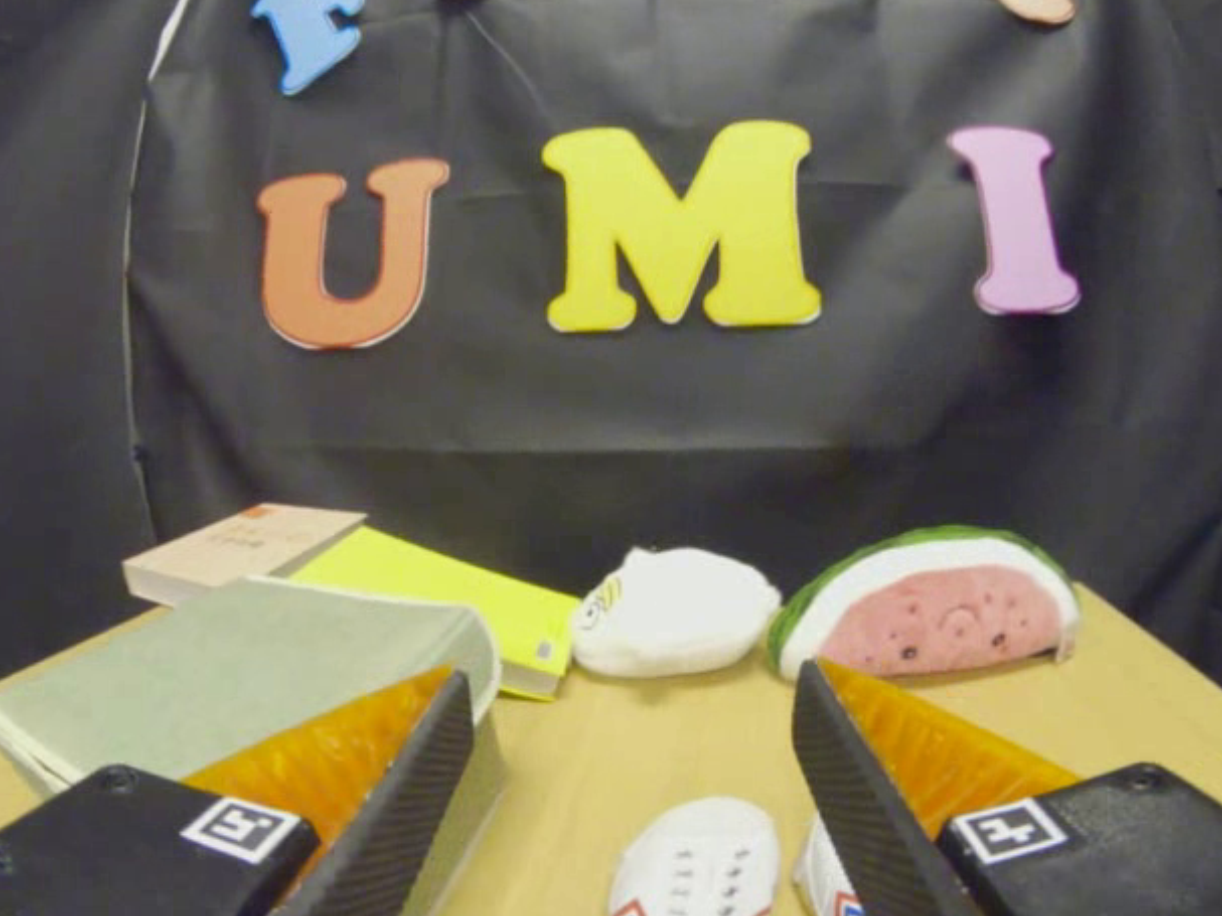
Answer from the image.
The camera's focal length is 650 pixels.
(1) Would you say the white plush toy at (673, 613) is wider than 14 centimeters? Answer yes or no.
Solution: Yes.
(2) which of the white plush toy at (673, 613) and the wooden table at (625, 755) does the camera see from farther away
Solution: The white plush toy.
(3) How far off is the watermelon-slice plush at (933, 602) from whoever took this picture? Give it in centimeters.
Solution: ~48.6 centimeters.
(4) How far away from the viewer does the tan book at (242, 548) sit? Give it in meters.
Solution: ~0.529 meters.
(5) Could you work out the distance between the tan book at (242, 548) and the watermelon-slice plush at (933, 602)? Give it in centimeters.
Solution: ~63.5 centimeters.
